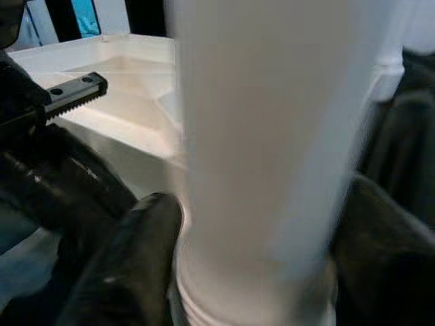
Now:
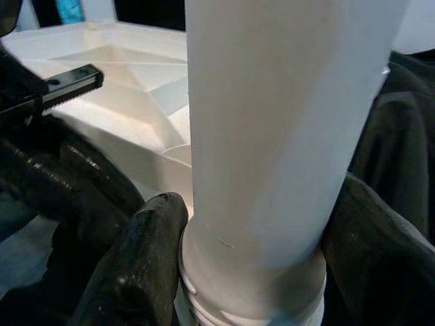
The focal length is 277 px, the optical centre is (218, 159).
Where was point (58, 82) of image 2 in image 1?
[61, 92]
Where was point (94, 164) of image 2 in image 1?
[94, 175]
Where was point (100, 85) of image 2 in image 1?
[104, 93]
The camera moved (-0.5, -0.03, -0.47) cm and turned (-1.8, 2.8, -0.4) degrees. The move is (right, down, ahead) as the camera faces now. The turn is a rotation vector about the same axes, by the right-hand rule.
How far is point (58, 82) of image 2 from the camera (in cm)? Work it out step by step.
In image 1: (61, 92)
Lens distortion: small
Without the rotation = (61, 92) rotated by (1.8, -2.8, 0.4) degrees = (42, 79)
Disparity in x = 42 − 58 = -16 px
Pixels from centre = 42 − 218 = -176 px
Depth = (focal length × move right − pixels from centre × move ahead) / disparity = (277 × (-0.5) − (-176) × (-0.47)) / (-16) = (-138.5 − 82.72) / (-16) = -221.22 / (-16) = 13.8 cm
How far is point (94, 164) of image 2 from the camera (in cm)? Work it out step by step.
In image 1: (94, 175)
Lens distortion: small
Without the rotation = (94, 175) rotated by (1.8, -2.8, 0.4) degrees = (77, 166)
Disparity in x = 77 − 94 = -17 px
Pixels from centre = 77 − 218 = -141 px
Depth = (focal length × move right − pixels from centre × move ahead) / disparity = (277 × (-0.5) − (-141) × (-0.47)) / (-17) = (-138.5 − 66.27) / (-17) = -204.77 / (-17) = 12.0 cm
